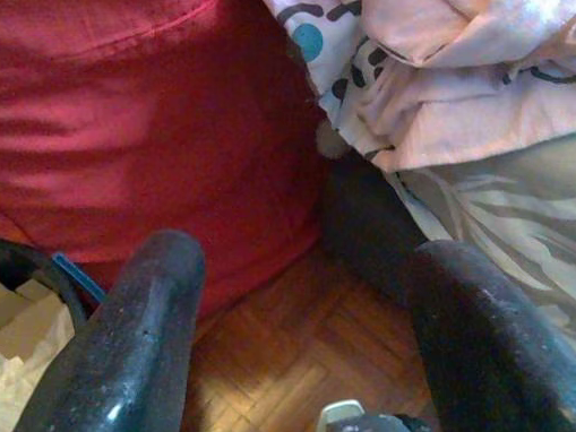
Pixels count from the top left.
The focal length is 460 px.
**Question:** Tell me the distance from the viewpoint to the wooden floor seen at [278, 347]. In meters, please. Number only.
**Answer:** 0.639

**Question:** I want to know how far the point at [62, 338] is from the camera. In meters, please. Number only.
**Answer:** 0.482

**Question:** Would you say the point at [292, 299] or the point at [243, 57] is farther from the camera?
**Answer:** point at [292, 299]

